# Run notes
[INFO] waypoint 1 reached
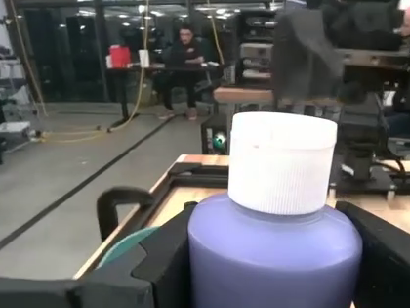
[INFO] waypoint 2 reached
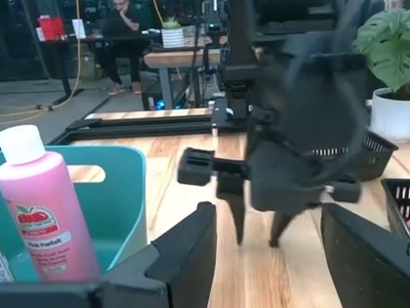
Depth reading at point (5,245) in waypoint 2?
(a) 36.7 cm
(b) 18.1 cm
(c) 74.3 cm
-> (a)
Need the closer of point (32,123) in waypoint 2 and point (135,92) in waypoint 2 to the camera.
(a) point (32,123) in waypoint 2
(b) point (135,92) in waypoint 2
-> (a)
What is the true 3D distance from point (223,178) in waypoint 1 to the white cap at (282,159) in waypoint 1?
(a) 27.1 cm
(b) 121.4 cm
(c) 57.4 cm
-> (c)
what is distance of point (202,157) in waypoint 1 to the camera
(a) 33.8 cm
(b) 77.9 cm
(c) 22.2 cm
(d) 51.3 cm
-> (b)
